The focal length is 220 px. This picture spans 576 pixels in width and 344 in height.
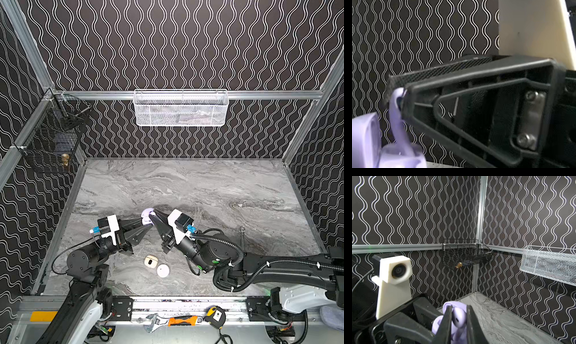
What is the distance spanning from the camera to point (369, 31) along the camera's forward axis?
2.828ft

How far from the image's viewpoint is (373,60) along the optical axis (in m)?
0.879

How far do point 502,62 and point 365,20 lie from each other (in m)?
0.898

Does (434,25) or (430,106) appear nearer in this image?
(430,106)

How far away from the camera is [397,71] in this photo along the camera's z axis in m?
0.864

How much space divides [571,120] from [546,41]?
0.149 feet

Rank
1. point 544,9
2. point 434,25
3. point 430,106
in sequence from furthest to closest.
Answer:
point 434,25 → point 544,9 → point 430,106

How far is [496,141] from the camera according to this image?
5.06 inches

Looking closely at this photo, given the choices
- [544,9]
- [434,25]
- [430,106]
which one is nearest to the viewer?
[430,106]

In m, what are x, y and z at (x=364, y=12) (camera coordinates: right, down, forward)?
(-0.435, -0.295, 0.854)

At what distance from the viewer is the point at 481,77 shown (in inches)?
4.41

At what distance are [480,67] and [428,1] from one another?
0.750 meters

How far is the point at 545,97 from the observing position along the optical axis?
0.124m

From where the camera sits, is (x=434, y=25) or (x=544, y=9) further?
(x=434, y=25)

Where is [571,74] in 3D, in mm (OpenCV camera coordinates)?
(56, -6, 140)

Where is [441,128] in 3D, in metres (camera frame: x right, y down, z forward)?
(-0.012, 0.020, 0.105)

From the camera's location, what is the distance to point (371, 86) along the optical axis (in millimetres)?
896

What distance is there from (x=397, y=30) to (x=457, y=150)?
2.657 ft

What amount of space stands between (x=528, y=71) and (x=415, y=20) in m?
0.761

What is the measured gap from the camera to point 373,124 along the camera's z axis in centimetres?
8.8

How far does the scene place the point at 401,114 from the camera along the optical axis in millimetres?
93
